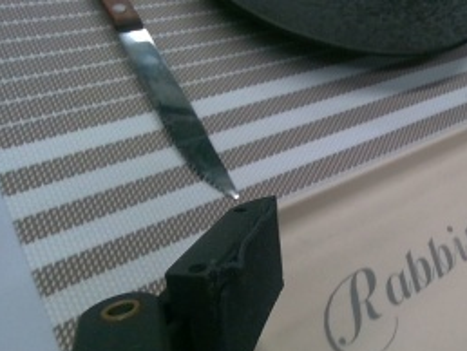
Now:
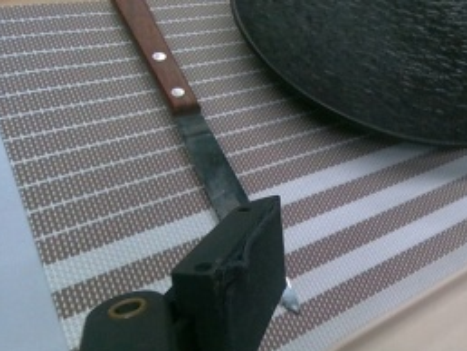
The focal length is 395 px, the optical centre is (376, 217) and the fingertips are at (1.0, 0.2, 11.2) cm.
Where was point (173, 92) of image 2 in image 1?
[115, 9]
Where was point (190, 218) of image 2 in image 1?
[133, 118]
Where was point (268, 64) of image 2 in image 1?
out of view
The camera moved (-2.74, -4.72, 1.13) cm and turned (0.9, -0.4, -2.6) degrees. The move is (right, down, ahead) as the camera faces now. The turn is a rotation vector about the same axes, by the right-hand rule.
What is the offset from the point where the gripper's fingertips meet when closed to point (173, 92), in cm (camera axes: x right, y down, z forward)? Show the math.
Same point in image 1: (115, 9)
Lens distortion: small
Without the rotation = (115, 9) rotated by (-0.9, 0.4, 2.6) degrees = (131, 6)
Disparity in y = 6 − 92 = -86 px
Pixels from centre = 6 − 217 = -211 px
Depth = (focal length × move down − pixels from centre × move ahead) / disparity = (395 × (-4.72) − (-211) × 1.13) / (-86) = (-1864.4 − (-238.43)) / (-86) = -1625.97 / (-86) = 18.9 cm
Right of the camera = (x − centre x) × depth / focal length = (173 − 376) × 18.9 / 395 = -9.7 cm
Down from the camera = (y − centre y) × depth / focal length = (92 − 217) × 18.9 / 395 = -6.0 cm
From the fingertips = (right, down, depth) − fingertips = (-9.7, -6.0, 18.9) − (1.0, 0.2, 11.2) = (-10.7, -6.2, 7.7) cm
If I closed now, would that point be between the fingertips? no
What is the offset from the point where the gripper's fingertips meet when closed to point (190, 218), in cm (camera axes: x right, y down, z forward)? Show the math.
Same point in image 1: (133, 118)
Lens distortion: small
Without the rotation = (133, 118) rotated by (-0.9, 0.4, 2.6) degrees = (142, 114)
Disparity in y = 114 − 218 = -104 px
Pixels from centre = 114 − 217 = -103 px
Depth = (focal length × move down − pixels from centre × move ahead) / disparity = (395 × (-4.72) − (-103) × 1.13) / (-104) = (-1864.4 − (-116.39)) / (-104) = -1748.01 / (-104) = 16.8 cm
Right of the camera = (x − centre x) × depth / focal length = (190 − 376) × 16.8 / 395 = -7.9 cm
Down from the camera = (y − centre y) × depth / focal length = (218 − 217) × 16.8 / 395 = 0.0 cm
From the fingertips = (right, down, depth) − fingertips = (-7.9, 0.0, 16.8) − (1.0, 0.2, 11.2) = (-8.9, -0.2, 5.6) cm
If I closed now, would that point be between the fingertips? no
